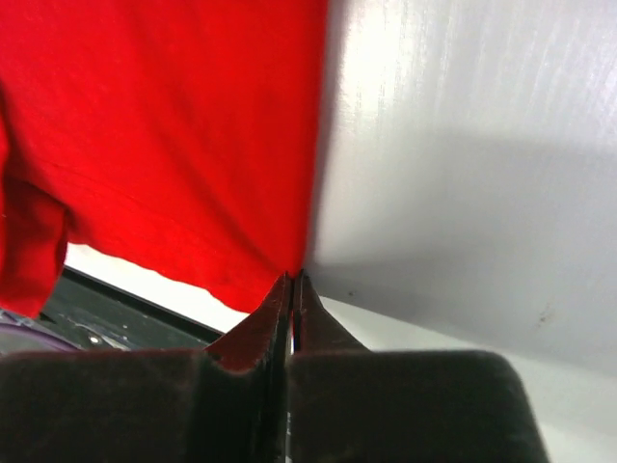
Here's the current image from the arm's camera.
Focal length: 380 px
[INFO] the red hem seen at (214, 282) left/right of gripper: left
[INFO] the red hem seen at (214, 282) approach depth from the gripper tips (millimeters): 13
